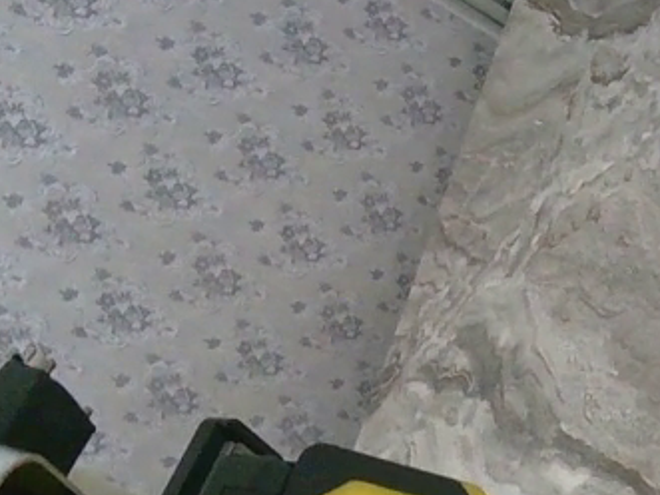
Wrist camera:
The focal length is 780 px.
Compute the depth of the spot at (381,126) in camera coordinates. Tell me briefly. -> From the viewpoint of this photo, the spot at (381,126) is 78.4 cm away.
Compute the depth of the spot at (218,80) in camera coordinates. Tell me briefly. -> From the viewpoint of this photo, the spot at (218,80) is 73.3 cm away.
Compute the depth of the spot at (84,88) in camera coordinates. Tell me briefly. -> From the viewpoint of this photo, the spot at (84,88) is 69.6 cm away.
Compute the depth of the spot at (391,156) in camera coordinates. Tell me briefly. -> From the viewpoint of this photo, the spot at (391,156) is 78.8 cm away.
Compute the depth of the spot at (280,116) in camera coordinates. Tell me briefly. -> From the viewpoint of this photo, the spot at (280,116) is 75.2 cm away.
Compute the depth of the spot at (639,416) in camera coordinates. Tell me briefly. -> From the viewpoint of this photo, the spot at (639,416) is 40.3 cm away.
